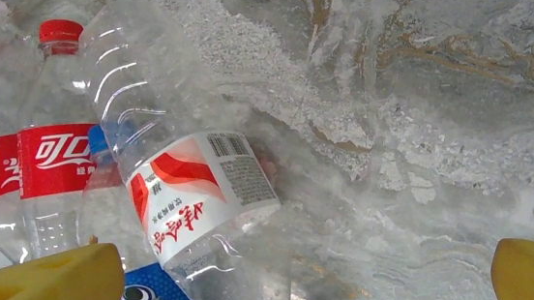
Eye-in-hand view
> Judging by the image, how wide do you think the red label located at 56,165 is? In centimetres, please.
About 4.3cm.
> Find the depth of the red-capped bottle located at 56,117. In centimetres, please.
About 26.1cm.
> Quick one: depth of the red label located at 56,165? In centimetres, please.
That's 24.3cm.
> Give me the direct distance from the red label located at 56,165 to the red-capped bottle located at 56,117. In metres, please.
My estimate is 0.038m.
